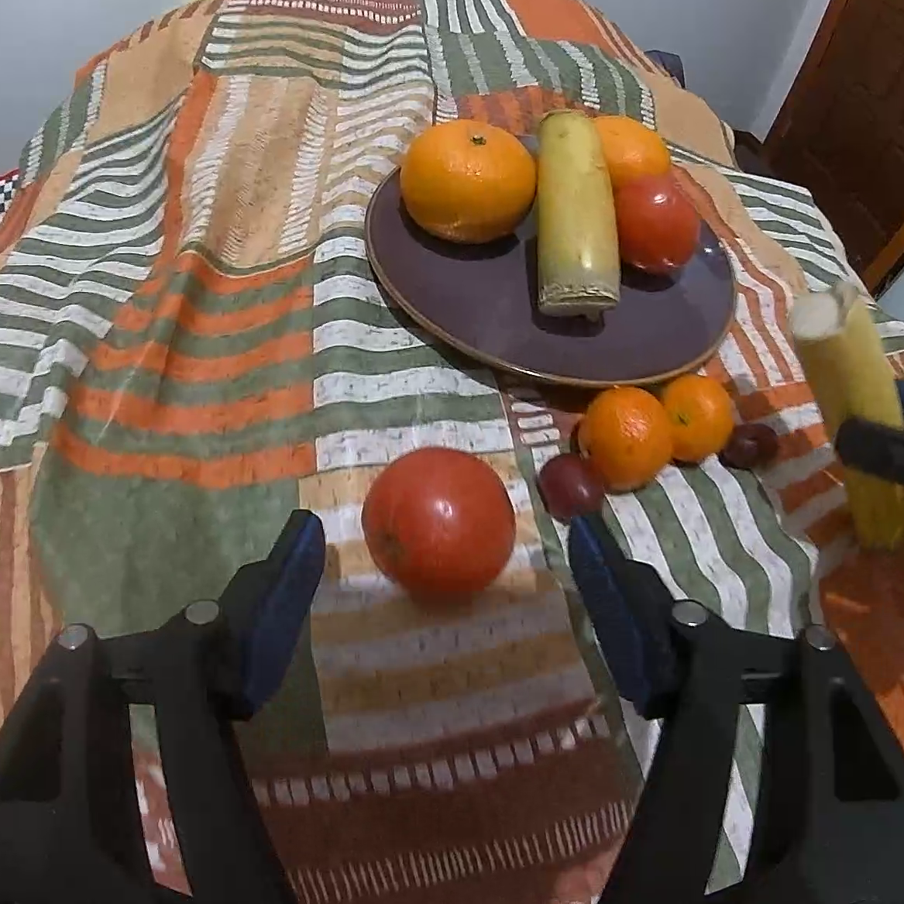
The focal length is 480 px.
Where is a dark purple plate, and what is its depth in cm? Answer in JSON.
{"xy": [510, 331], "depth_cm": 19.7}
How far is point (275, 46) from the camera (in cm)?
28.2
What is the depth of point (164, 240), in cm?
21.4
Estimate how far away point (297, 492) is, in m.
0.159
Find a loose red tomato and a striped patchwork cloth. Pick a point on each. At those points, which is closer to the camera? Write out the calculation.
Loose red tomato: at (440, 523), depth ≈ 12.3 cm
Striped patchwork cloth: at (177, 362), depth ≈ 17.8 cm
Depths: 12.3 < 17.8
Closer: loose red tomato
